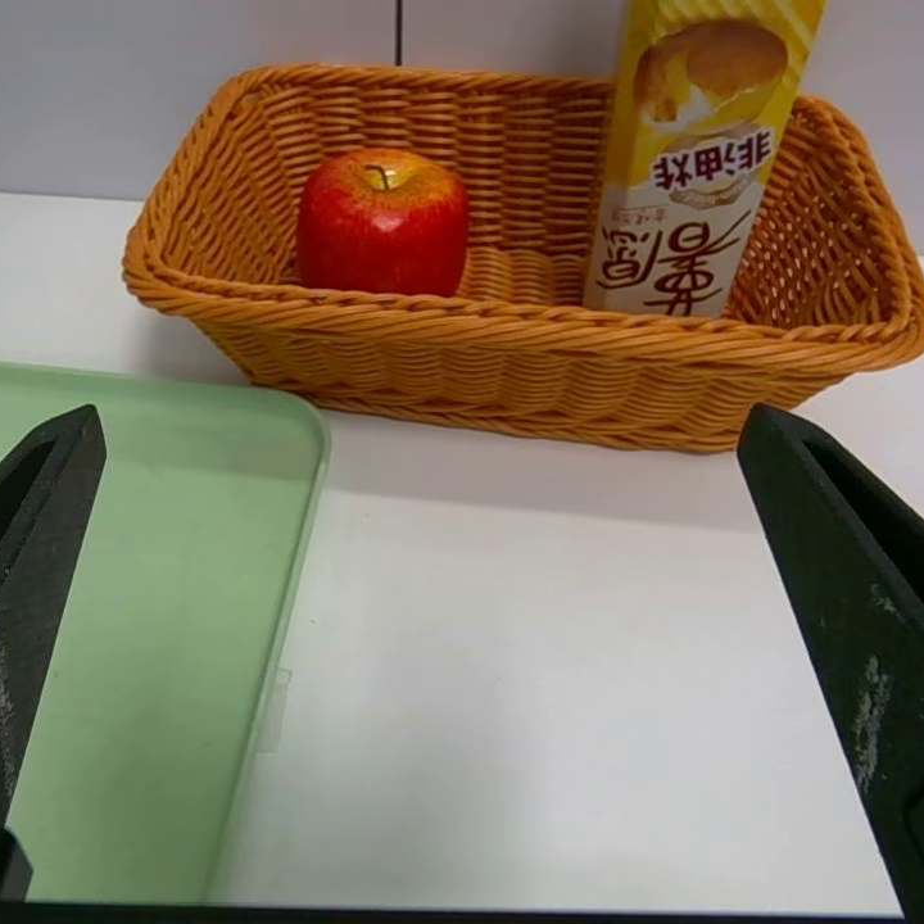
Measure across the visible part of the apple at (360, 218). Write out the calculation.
Physical size ~ 7.5 cm
Edge pixels: (299, 215), (469, 225)
Size in the image = sqrt((469 - 299)**2 + (225 - 215)**2) = 170 px
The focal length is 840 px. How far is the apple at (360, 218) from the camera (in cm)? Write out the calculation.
Distance from the camera = focal length * physical size / size in the image = 840 * 7.5 / 170 = 37.1 cm
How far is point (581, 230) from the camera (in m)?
0.439
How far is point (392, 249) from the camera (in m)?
0.354
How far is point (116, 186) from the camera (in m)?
0.514
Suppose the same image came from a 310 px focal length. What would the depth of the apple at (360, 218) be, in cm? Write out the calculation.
Distance from the camera = focal length * physical size / size in the image = 310 * 7.5 / 170 = 13.7 cm
